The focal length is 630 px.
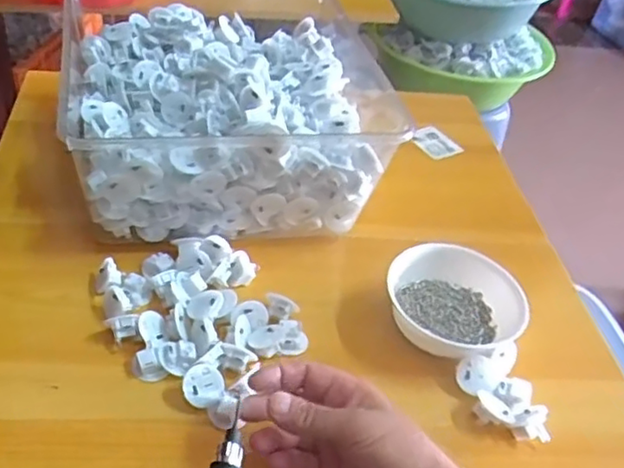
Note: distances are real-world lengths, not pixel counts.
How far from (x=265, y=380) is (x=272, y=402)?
3.4 centimetres

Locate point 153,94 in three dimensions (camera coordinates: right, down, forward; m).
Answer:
(-0.156, -0.138, 0.611)

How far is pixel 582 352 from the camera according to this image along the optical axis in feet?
2.02

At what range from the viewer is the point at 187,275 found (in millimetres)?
551

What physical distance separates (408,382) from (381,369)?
0.082ft

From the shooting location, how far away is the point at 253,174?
1.825 ft

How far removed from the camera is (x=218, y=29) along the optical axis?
2.244 ft

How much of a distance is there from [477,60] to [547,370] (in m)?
0.68

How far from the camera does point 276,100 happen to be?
2.033 feet

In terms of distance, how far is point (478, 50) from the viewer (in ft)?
3.81

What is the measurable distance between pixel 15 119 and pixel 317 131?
14.14 inches

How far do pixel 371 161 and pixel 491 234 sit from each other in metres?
0.19

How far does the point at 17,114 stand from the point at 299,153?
363 mm

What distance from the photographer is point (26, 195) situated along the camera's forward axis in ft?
2.03

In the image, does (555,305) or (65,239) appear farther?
(555,305)

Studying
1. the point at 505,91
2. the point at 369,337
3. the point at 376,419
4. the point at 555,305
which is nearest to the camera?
the point at 376,419

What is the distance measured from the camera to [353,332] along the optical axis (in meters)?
0.58

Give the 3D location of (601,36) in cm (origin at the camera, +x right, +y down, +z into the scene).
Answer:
(81.8, -56.8, 202.4)

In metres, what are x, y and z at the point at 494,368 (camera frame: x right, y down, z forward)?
(0.148, 0.113, 0.552)

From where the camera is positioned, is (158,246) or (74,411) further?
(158,246)

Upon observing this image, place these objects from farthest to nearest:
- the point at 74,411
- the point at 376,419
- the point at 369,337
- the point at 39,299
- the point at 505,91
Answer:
the point at 505,91, the point at 369,337, the point at 39,299, the point at 74,411, the point at 376,419

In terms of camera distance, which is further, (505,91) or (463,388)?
(505,91)

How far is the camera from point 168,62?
25.21 inches
